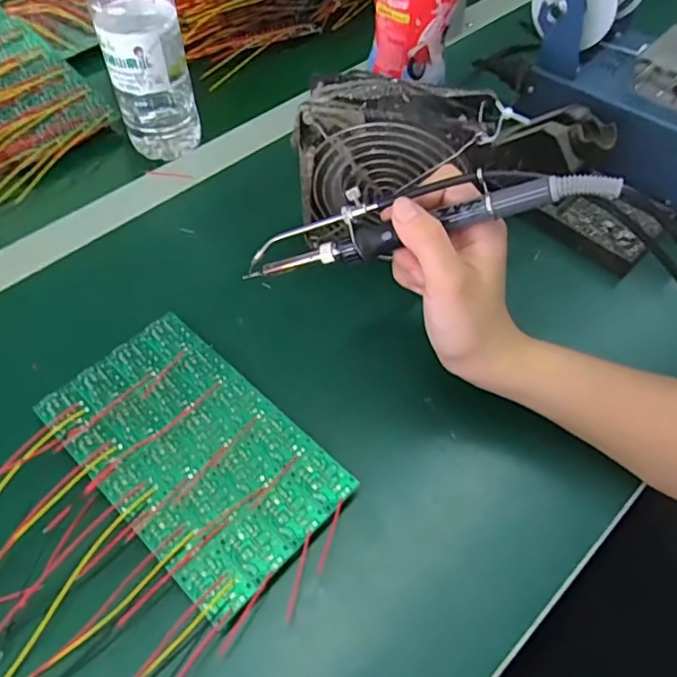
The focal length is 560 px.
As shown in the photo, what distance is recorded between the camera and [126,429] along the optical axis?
0.335m

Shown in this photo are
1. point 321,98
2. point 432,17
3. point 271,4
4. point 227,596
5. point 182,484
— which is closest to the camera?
point 227,596

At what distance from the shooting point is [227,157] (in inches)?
19.47

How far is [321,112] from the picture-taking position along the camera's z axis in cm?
34.3

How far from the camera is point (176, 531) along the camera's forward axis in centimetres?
30.2

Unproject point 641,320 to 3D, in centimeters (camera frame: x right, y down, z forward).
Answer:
(23.3, -1.4, 43.4)

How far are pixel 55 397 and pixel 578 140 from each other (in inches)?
15.59

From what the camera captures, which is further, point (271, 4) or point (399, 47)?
point (271, 4)

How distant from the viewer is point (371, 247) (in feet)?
1.033

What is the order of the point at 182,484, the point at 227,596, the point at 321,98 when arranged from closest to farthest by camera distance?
the point at 227,596 < the point at 182,484 < the point at 321,98

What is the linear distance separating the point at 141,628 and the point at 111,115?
0.442 m

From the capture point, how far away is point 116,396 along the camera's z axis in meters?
0.348

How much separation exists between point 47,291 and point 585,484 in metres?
0.397

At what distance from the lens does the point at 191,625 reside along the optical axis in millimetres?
276

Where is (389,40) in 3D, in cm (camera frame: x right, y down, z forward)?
(3.8, -22.0, 41.8)

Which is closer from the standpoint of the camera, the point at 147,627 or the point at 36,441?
the point at 147,627

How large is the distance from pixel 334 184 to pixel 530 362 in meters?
0.174

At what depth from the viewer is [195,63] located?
57.4 centimetres

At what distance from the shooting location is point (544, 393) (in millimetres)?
315

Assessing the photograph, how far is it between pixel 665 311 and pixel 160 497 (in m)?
0.367

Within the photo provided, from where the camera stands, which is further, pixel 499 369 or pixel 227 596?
pixel 499 369

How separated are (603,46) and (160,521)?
0.502 m

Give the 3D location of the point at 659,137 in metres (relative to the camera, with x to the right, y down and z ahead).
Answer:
(0.231, -0.145, 0.407)
